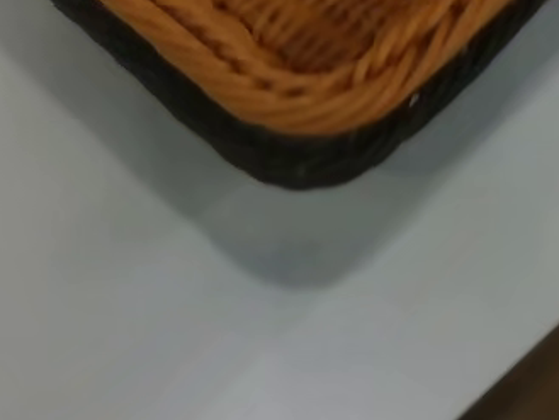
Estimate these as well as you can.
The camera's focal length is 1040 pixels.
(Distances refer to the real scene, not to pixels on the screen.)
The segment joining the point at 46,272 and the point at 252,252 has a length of 7.6 cm.
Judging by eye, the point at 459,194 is 40.2 cm from the camera.
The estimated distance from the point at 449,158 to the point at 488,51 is 9.7 cm.
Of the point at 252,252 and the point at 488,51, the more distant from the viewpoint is the point at 252,252.
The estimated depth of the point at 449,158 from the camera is 40.7 cm.
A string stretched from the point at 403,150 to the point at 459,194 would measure 2.8 cm.
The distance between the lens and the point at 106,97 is 42.1 cm.
